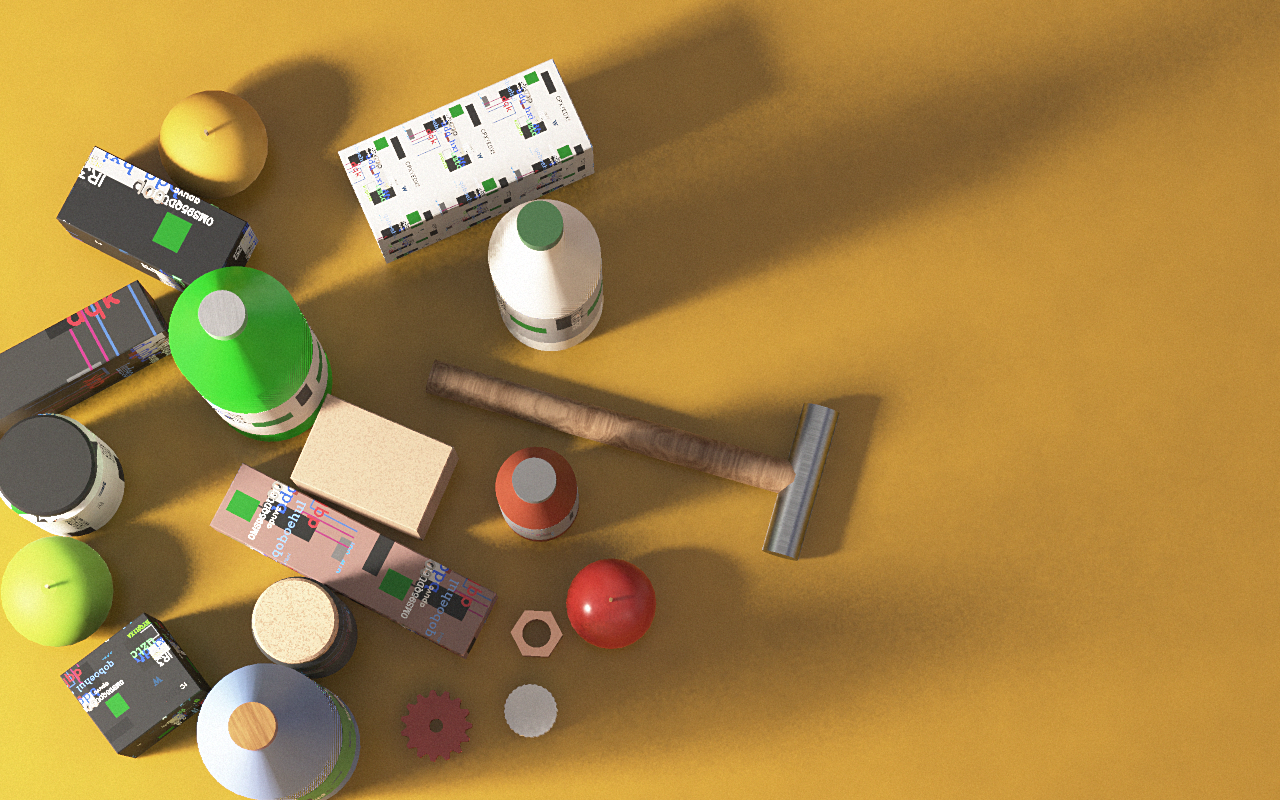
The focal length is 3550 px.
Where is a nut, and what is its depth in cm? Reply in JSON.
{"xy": [528, 619], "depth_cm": 252.6}
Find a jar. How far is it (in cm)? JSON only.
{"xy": [304, 627], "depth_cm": 239.2}
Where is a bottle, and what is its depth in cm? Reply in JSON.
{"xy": [277, 735], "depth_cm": 224.1}
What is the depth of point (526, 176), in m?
2.493
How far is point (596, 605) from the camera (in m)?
2.487
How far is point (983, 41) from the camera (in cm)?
260.0
